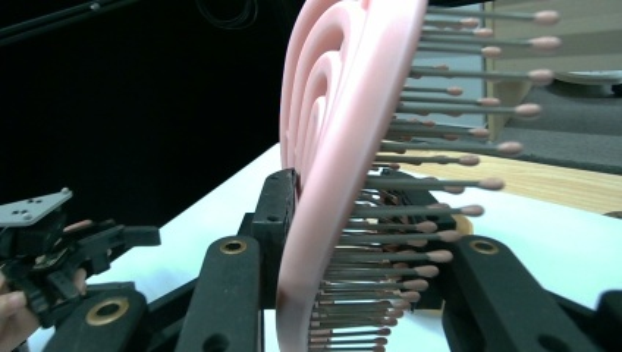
Input: Tell me the distance from the camera to the brush at (x=333, y=147). (in m)
Output: about 0.053m
Input: farther from camera: point (x=154, y=110) or point (x=267, y=53)?
Output: point (x=267, y=53)
Input: What is the Euclidean distance between point (x=267, y=53) and point (x=536, y=147), in m?
Output: about 1.295m
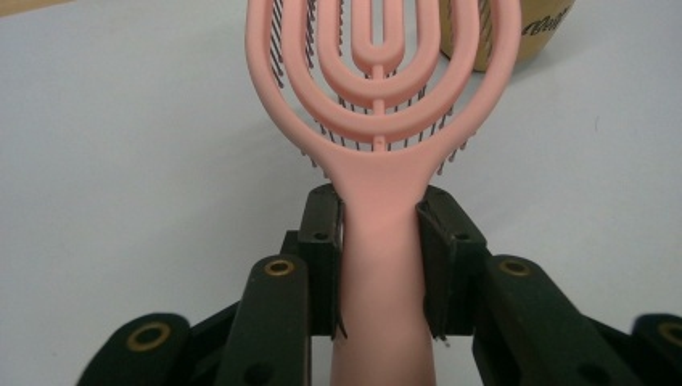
Input: Tell me the distance from the camera to the handle at (x=378, y=266). (in m)
Output: about 0.082m
Input: farther from camera: point (x=214, y=217) or point (x=261, y=348)?
Output: point (x=214, y=217)
Input: What is the Euclidean distance between the handle at (x=378, y=266) and point (x=256, y=307), in m?
Output: about 0.032m
